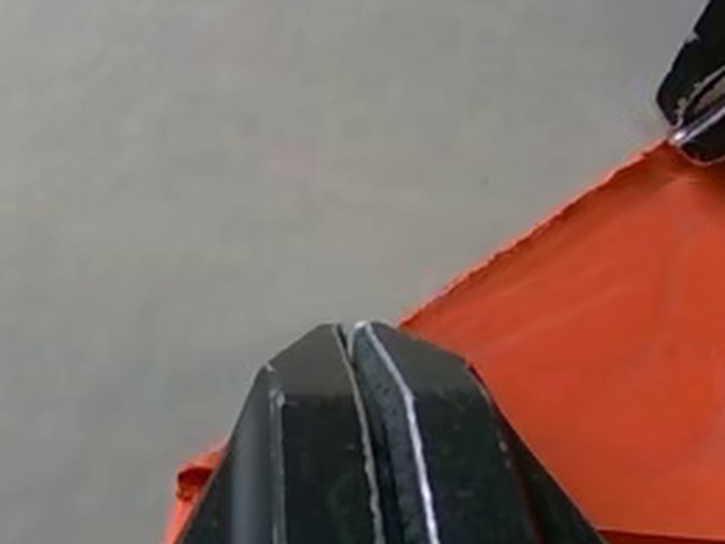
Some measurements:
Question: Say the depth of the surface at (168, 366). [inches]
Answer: About 4.2 inches

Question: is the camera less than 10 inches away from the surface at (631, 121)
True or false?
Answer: True

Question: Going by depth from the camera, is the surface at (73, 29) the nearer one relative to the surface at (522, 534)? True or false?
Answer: False

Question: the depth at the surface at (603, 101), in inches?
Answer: About 4.6 inches

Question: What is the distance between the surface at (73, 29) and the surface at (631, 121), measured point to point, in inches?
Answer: About 2.4 inches

